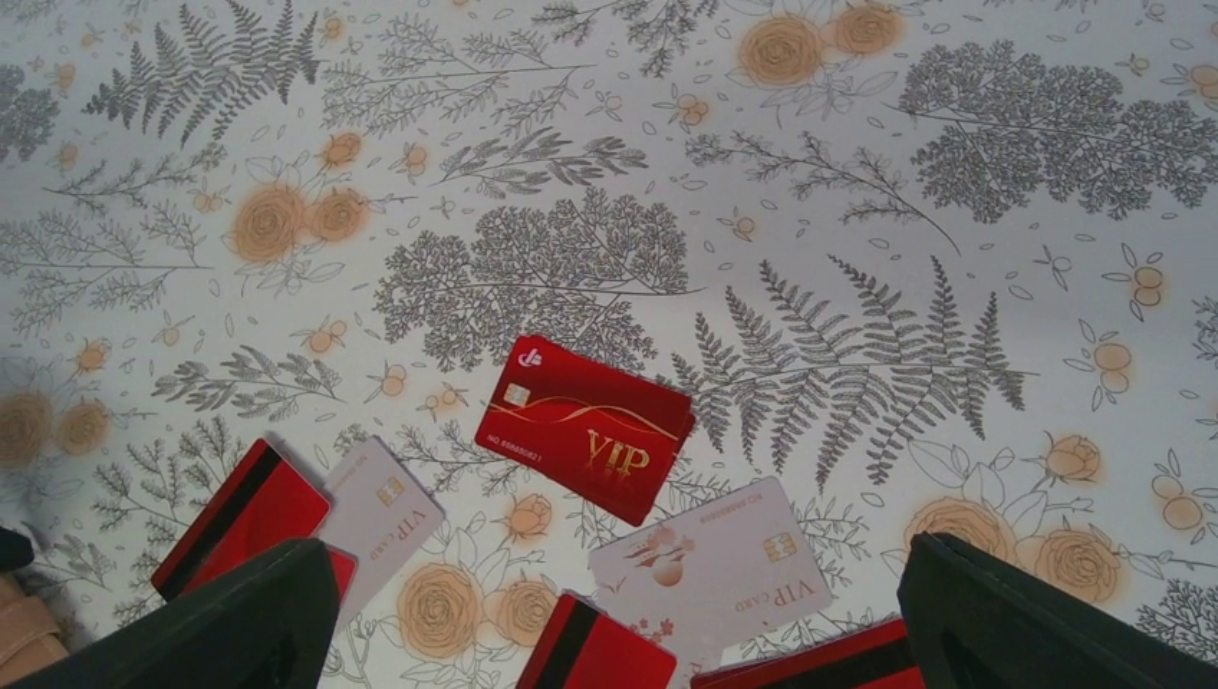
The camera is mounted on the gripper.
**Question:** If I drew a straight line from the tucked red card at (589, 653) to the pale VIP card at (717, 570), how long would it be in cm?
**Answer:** 6.2 centimeters

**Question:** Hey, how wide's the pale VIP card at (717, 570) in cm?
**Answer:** 5.4 centimeters

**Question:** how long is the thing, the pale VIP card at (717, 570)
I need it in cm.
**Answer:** 8.3 centimeters

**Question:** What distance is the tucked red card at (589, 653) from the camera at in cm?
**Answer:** 25.0 centimeters

